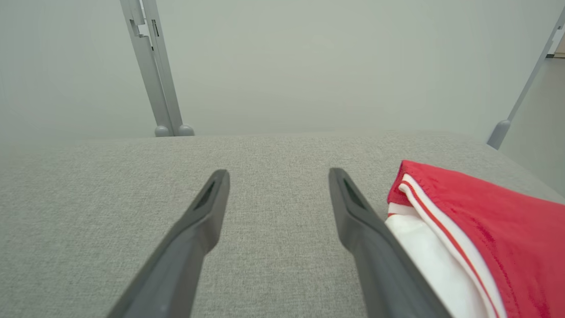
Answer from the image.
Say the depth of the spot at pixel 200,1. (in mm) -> 520 millimeters
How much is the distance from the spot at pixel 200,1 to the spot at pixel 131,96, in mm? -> 303 millimeters
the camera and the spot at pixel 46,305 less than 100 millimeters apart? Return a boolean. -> False
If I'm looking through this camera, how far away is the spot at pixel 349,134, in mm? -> 402 millimeters
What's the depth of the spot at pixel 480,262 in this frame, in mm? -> 142 millimeters
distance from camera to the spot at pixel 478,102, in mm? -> 712 millimeters
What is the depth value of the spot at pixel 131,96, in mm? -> 630 millimeters
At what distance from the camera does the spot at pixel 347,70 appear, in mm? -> 630 millimeters
